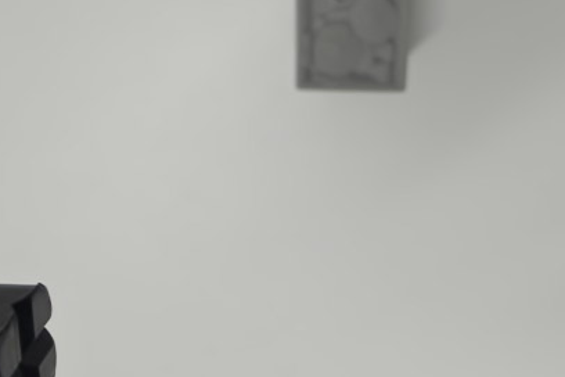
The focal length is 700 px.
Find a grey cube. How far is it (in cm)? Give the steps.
Pixel: (351, 7)
Edge pixels: (298, 27), (407, 27)
Apparent size = 407 - 298 = 109 px
Physical size ≈ 5.2 cm
Depth = focal length · physical size / apparent size = 700 · 5.2 / 109 = 33.4 cm
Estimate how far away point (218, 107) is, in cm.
39.9
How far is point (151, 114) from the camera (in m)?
0.400
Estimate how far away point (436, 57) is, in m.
0.388
